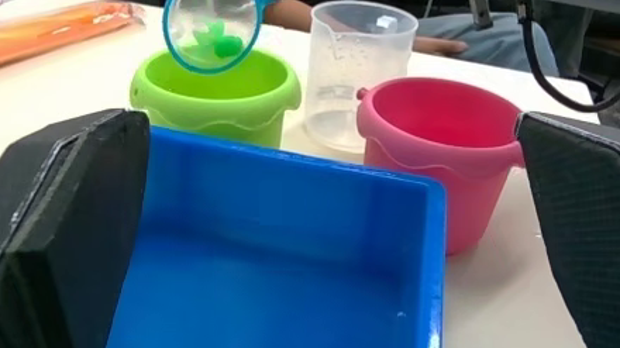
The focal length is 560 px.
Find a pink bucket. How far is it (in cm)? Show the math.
Location: (447, 130)
Edge pixels: (392, 82), (497, 197)
Apparent size = √((497 − 392)² + (197 − 82)²) = 156 px
Physical size ≈ 10.5 cm
Depth = focal length × physical size / apparent size = 560 × 10.5 / 156 = 37.7 cm
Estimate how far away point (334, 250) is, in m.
0.341
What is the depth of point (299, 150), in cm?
47.5
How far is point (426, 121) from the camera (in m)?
0.414
